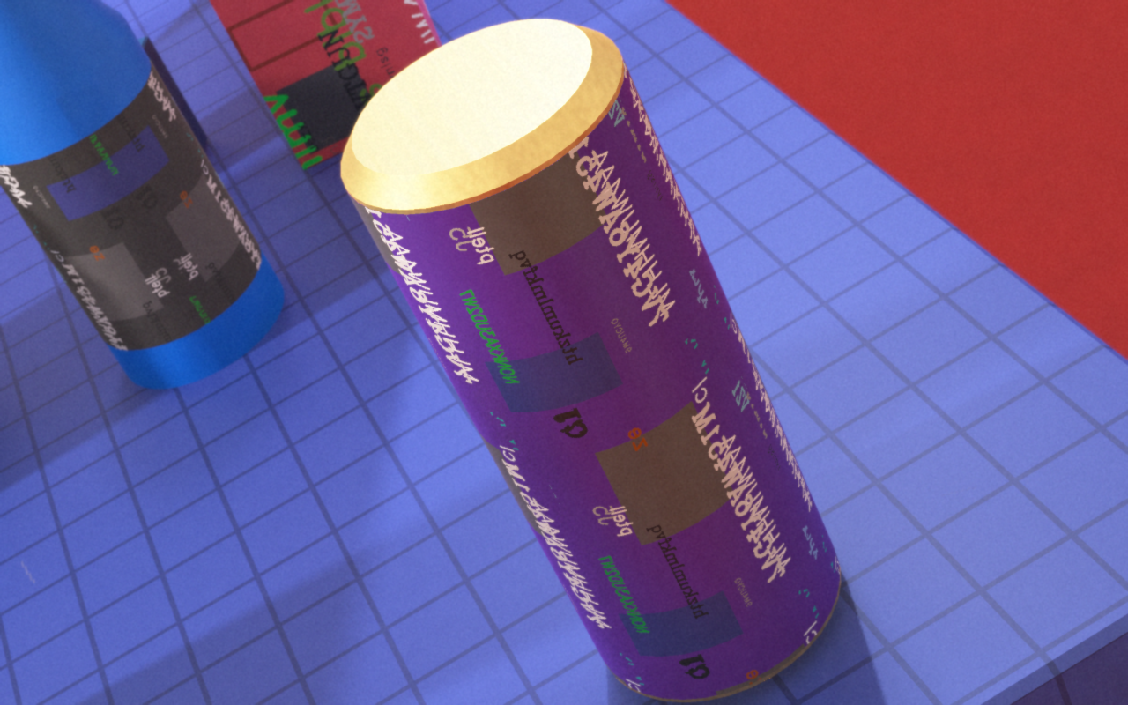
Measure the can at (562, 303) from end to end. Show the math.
Actual span ≈ 13.8 cm
Edge pixels: (449, 42), (731, 694)
Span in pixels = √((731 − 449)² + (694 − 42)²) = 710 px
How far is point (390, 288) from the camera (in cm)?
58.2
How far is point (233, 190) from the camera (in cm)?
66.5
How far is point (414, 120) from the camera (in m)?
0.357
